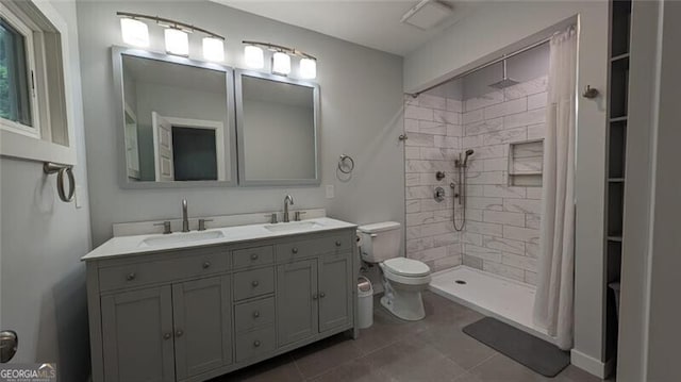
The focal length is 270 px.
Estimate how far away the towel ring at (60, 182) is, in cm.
126.1
